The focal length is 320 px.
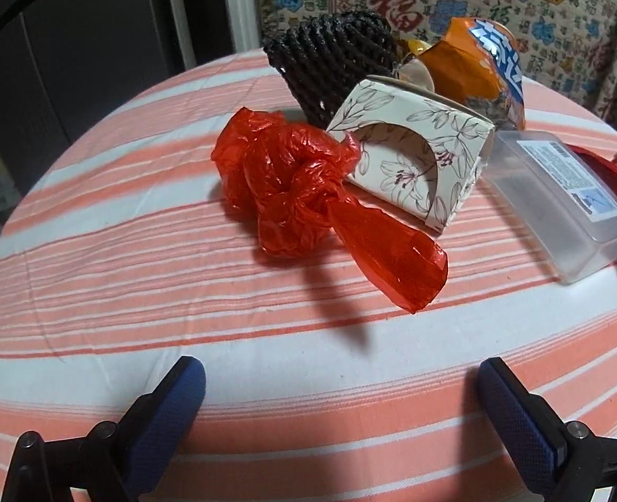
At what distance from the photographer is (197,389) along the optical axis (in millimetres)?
101

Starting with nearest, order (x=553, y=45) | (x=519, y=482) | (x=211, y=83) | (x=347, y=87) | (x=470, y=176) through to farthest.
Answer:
(x=519, y=482), (x=470, y=176), (x=347, y=87), (x=211, y=83), (x=553, y=45)

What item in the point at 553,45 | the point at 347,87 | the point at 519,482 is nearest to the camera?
the point at 519,482

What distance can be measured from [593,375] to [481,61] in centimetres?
16.5

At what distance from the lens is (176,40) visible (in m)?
0.58

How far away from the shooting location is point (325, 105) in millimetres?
176

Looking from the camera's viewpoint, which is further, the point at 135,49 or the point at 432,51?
the point at 135,49

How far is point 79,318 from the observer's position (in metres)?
0.13

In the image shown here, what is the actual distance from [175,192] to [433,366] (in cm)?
16.4

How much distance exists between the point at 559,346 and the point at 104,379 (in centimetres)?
19.7

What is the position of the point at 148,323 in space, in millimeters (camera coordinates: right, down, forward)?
(-70, 30, 126)

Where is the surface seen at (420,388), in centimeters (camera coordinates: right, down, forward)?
(3.9, 4.8, 10.2)

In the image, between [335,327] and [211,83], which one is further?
[211,83]

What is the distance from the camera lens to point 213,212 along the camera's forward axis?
165 millimetres

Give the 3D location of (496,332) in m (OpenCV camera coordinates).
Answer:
(0.076, 0.032, 0.112)

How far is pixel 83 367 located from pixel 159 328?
4.6 centimetres

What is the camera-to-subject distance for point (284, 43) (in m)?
0.15

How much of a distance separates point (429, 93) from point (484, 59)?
44 mm

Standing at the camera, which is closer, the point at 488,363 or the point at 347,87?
the point at 488,363

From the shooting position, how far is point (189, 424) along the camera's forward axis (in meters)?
0.09

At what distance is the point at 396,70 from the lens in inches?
6.05

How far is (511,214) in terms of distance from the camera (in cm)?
15.3

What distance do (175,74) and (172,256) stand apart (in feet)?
2.33
